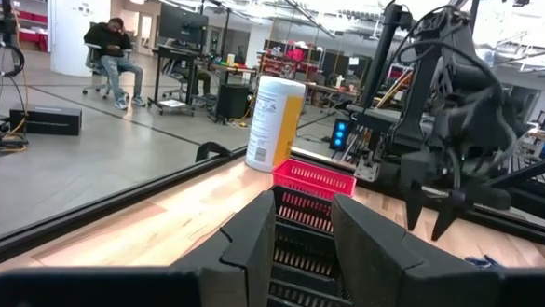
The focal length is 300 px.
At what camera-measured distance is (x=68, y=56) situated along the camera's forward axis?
146.68 inches

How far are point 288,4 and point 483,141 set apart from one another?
167.66 inches

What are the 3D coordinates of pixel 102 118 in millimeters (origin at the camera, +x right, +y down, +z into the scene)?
(-1675, -350, 2981)

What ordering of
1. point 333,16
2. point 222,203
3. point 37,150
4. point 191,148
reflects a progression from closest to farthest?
point 222,203, point 37,150, point 191,148, point 333,16

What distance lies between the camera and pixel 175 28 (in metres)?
3.394

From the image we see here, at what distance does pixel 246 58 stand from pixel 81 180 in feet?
9.769

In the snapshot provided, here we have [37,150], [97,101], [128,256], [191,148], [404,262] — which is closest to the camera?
[404,262]

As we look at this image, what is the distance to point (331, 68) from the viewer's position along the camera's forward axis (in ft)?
13.333

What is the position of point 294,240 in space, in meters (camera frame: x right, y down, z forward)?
(0.027, 0.106, 0.369)

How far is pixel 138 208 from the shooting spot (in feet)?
1.444

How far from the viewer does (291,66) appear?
13.216 ft

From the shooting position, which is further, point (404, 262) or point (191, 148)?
point (191, 148)

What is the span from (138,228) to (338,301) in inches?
10.71

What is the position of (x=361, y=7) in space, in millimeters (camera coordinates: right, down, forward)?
(1190, -1937, 3971)

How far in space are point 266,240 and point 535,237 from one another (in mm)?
795

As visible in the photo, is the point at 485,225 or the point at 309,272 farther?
the point at 485,225

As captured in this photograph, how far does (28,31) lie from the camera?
374.5 cm

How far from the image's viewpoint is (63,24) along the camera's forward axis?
3.597 m

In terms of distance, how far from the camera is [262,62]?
4071 millimetres

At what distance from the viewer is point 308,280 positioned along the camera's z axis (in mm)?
347

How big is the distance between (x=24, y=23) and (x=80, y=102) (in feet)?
4.839

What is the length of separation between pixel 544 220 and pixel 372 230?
890 mm

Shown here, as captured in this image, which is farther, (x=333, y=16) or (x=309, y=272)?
(x=333, y=16)
